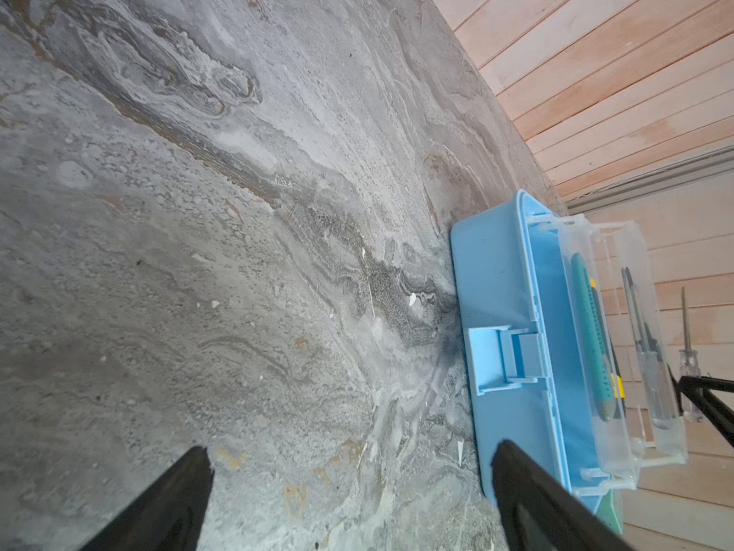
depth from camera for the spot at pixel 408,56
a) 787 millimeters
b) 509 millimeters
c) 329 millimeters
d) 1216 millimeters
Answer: c
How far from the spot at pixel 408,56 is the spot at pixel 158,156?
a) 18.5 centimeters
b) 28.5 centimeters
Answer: b
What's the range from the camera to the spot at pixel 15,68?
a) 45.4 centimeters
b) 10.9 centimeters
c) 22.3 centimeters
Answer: b
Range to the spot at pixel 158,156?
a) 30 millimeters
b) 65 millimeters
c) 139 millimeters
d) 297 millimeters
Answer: c
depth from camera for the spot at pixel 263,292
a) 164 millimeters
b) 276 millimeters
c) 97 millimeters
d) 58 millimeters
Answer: a
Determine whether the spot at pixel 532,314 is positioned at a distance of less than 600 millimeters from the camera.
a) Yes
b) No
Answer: a
